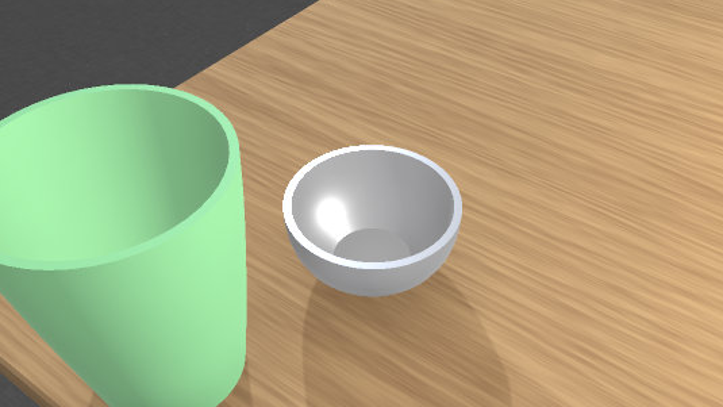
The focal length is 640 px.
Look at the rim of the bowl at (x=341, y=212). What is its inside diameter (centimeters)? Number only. 8.5
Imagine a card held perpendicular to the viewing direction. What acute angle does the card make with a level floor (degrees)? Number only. 46
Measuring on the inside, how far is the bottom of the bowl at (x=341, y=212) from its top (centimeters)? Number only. 4.3
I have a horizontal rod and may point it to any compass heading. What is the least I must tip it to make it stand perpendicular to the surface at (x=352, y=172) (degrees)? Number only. 10
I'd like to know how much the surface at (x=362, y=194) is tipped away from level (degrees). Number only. 58
